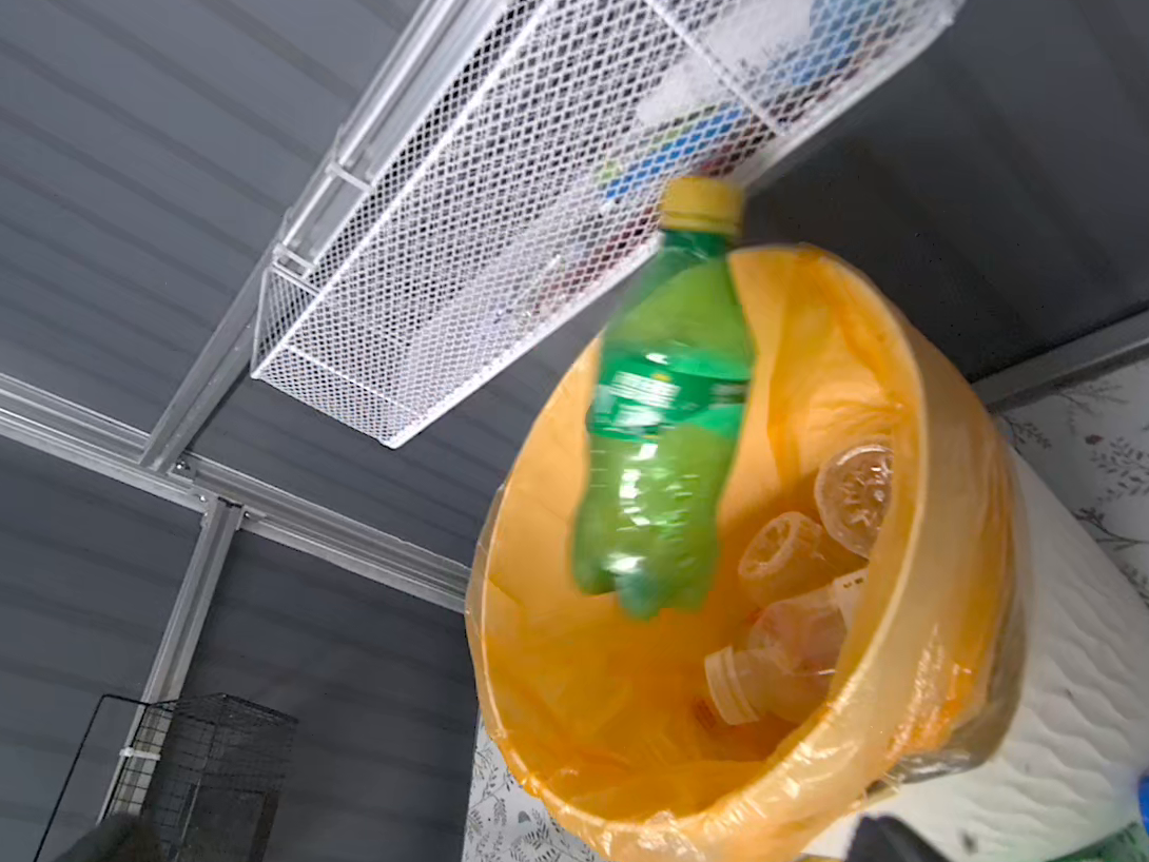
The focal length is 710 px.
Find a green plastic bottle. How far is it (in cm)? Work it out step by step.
Pixel: (662, 424)
Opposite edges: (595, 386), (745, 410)
Apparent span = √((745 - 595)² + (410 - 386)²) = 152 px
True span ≈ 7.0 cm
Distance = focal length · true span / apparent span = 710 · 7.0 / 152 = 32.7 cm
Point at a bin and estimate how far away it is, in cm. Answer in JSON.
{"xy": [1063, 621], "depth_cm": 28.9}
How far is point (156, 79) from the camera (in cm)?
43.1
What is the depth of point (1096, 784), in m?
0.336
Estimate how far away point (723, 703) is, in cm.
43.1
